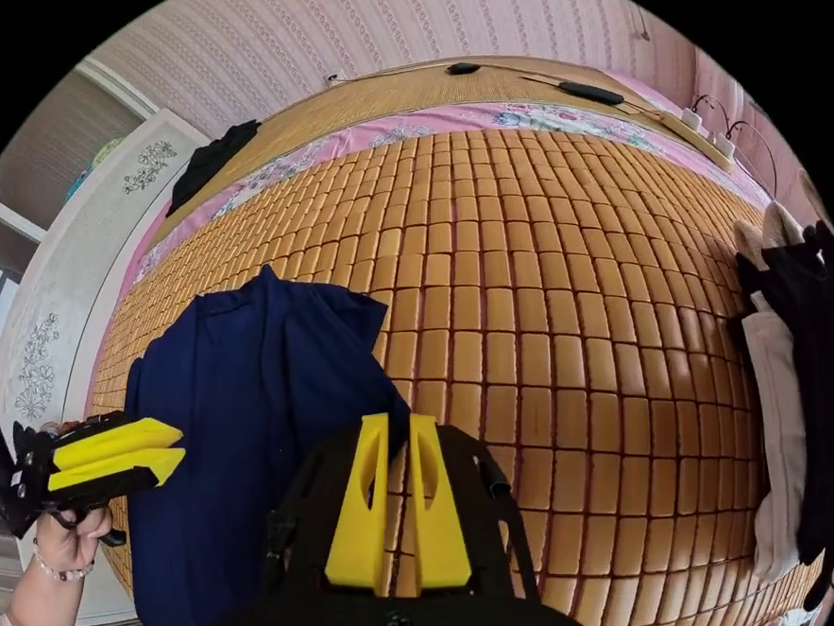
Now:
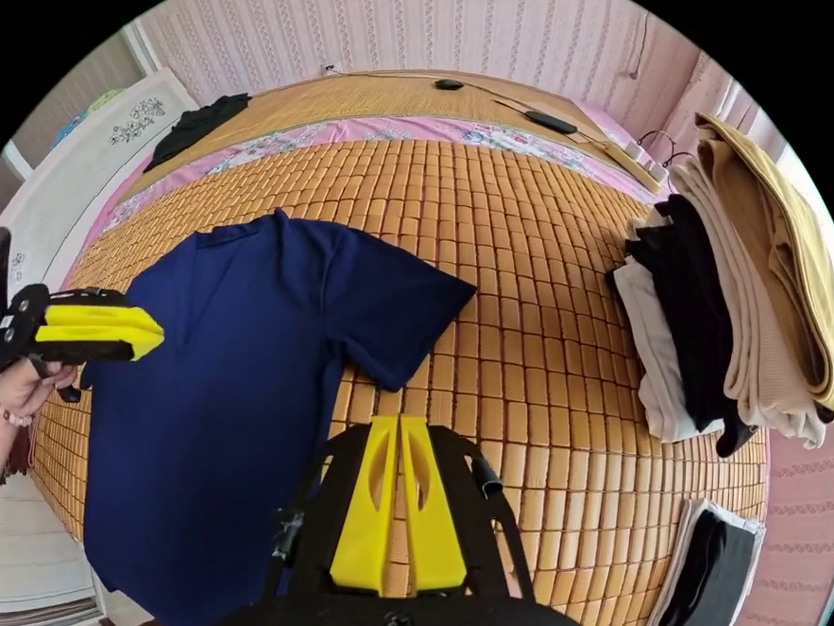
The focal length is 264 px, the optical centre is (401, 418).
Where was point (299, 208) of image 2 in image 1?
[293, 259]
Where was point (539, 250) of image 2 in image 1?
[640, 288]
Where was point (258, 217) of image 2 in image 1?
[249, 277]
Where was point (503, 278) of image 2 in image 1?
[594, 353]
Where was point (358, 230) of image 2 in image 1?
[362, 287]
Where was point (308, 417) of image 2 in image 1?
hidden
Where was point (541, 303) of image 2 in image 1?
[651, 394]
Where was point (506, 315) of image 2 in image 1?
[599, 428]
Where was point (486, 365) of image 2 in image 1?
[560, 525]
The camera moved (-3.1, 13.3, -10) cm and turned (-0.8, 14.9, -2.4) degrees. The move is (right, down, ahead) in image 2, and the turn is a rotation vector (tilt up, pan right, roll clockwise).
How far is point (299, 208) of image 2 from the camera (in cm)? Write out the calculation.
In image 1: (293, 259)
Lens distortion: too large to triangulate
Depth ≈ 34.5 cm
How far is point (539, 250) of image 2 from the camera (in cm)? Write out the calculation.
In image 1: (640, 288)
Lens distortion: too large to triangulate
Depth ≈ 30.9 cm
